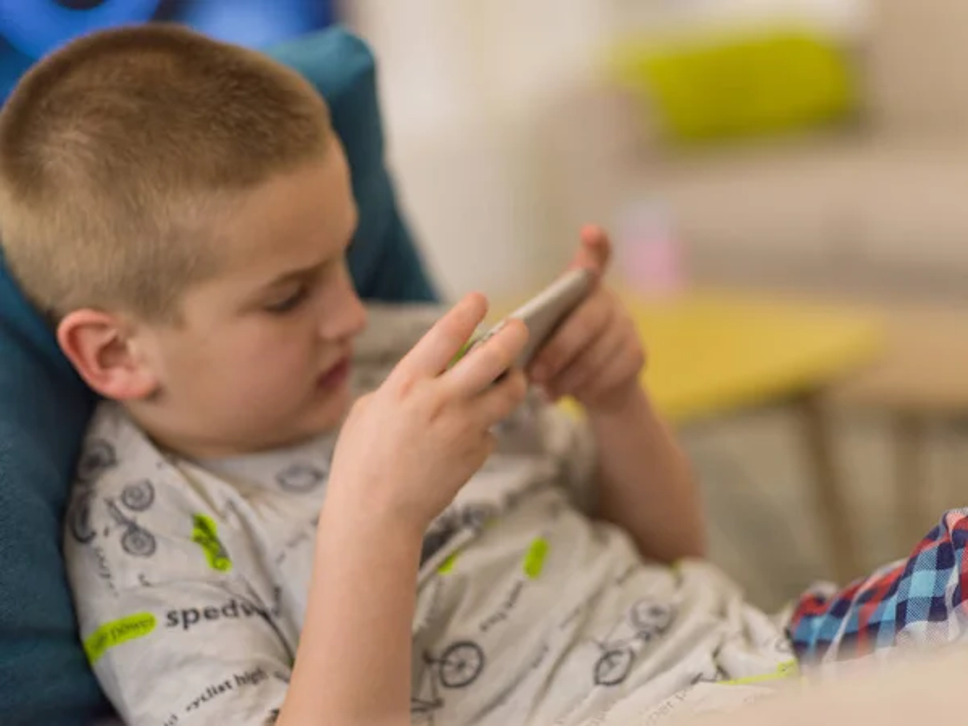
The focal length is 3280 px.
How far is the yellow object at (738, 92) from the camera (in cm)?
421.9
